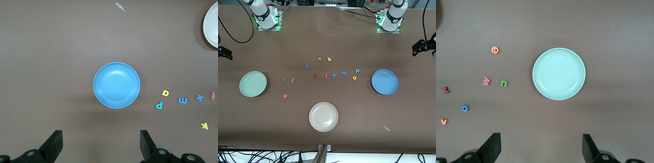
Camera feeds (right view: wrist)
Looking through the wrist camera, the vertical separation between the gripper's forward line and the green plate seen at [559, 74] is 6.3 cm up.
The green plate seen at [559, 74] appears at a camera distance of 54.0 cm.
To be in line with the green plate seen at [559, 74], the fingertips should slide 4.2 cm to the right.
